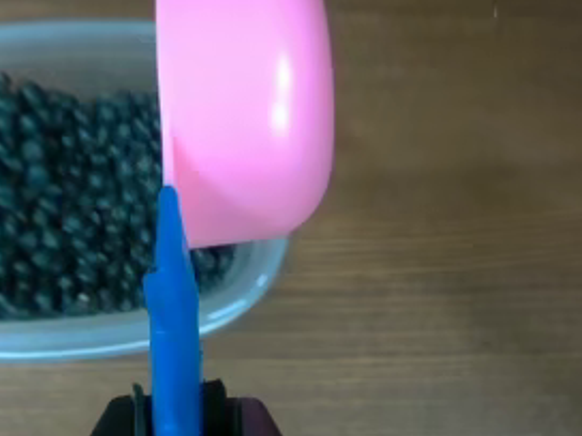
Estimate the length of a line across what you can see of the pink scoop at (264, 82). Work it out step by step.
Actual size: about 3.2 cm
Opposite edges: (158, 87), (329, 79)
Size in pixels = sqrt((329 - 158)^2 + (87 - 79)^2) = 171 px
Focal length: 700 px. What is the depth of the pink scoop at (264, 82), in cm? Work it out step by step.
Distance = focal length * actual size / size in pixels = 700 * 3.2 / 171 = 13.1 cm
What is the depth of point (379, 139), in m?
0.340
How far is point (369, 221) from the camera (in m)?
0.329
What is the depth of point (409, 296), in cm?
32.2
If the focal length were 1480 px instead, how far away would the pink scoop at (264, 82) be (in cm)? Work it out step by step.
Distance = focal length * actual size / size in pixels = 1480 * 3.2 / 171 = 27.7 cm
